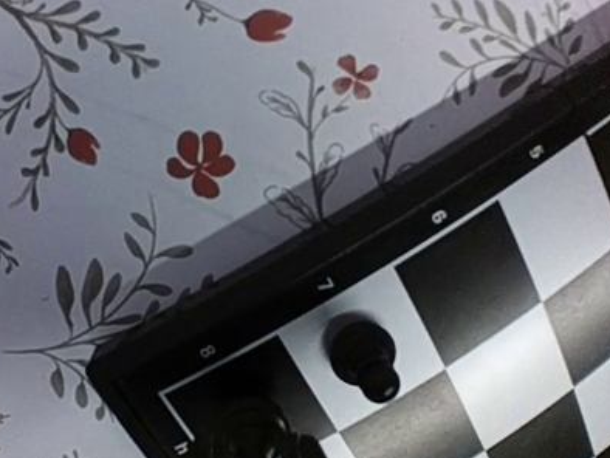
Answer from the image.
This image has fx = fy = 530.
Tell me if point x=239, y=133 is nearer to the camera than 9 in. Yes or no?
yes

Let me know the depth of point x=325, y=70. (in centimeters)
13.1 cm

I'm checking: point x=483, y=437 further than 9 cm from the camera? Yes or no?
yes

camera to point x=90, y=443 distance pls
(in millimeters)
138 mm

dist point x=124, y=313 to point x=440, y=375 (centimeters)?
8.4 cm

